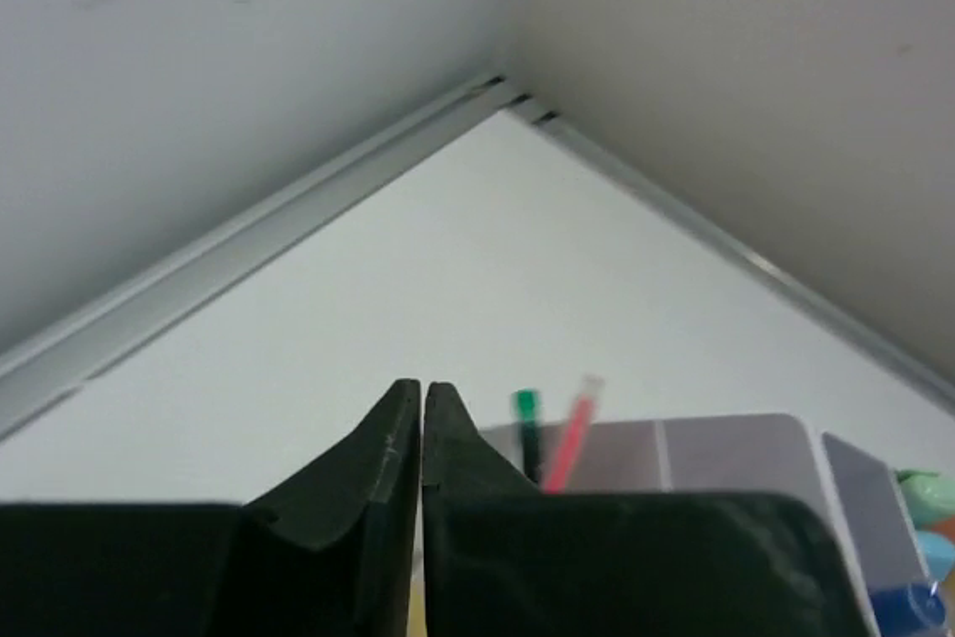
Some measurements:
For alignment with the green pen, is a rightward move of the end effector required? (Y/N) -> Y
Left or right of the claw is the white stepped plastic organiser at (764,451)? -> The answer is right.
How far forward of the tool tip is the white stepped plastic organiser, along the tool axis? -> 3.0 cm forward.
